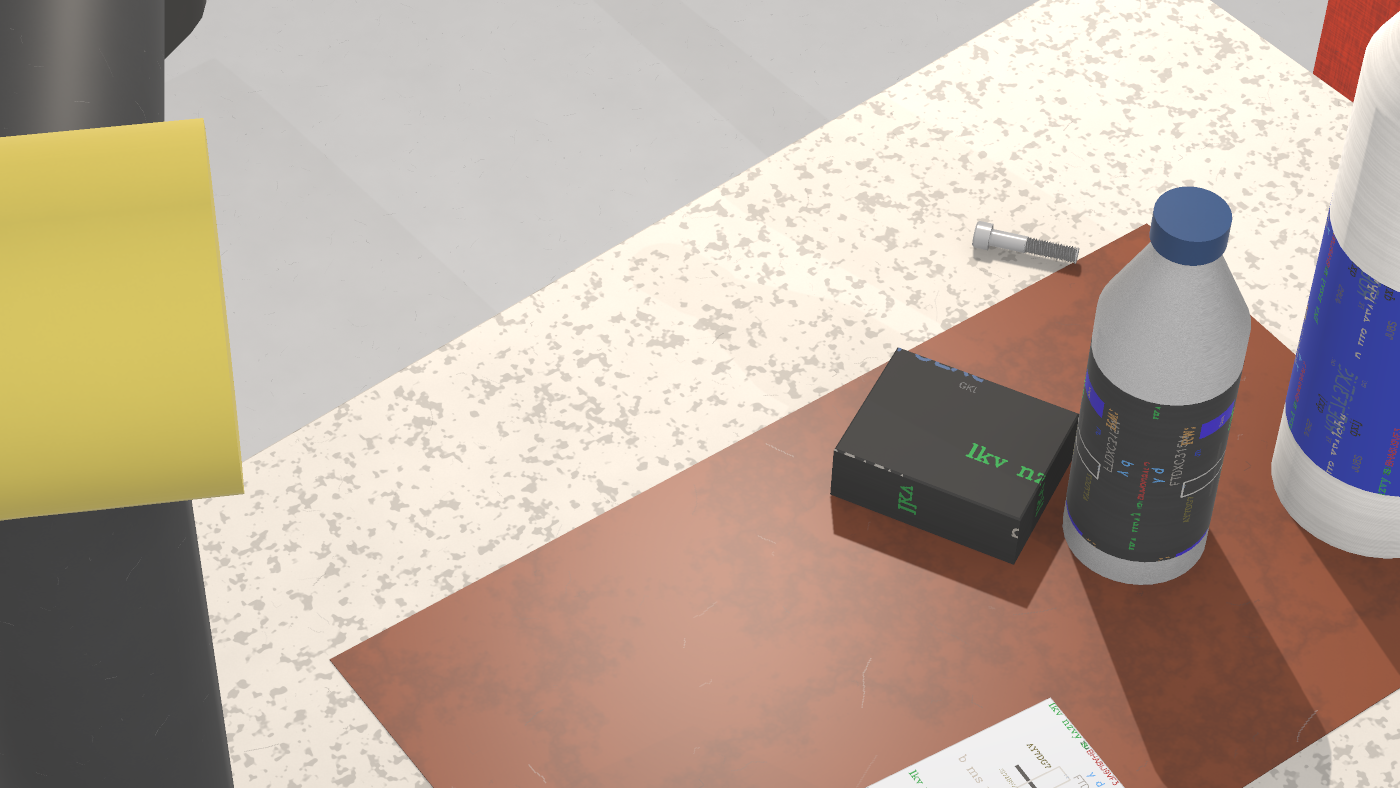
the spot at x=33, y=407 vs the bottle near x=1158, y=398, which is further away
Answer in a sentence.
Comparing how far the spot at x=33, y=407 and the bottle near x=1158, y=398 are from the camera, the farther is the bottle near x=1158, y=398.
the bolt near x=1020, y=243 vs the spot at x=1025, y=744, which is further away
Answer in a sentence.
Comparing how far the bolt near x=1020, y=243 and the spot at x=1025, y=744 are from the camera, the farther is the bolt near x=1020, y=243.
How far is the spot at x=1022, y=492 from the spot at x=637, y=636? Answer in a sentence.
The spot at x=1022, y=492 and the spot at x=637, y=636 are 0.17 metres apart.
What's the camera depth reading for the box near x=954, y=455? Answer in a sentence.
The camera sees the box near x=954, y=455 at a depth of 1.41 metres.
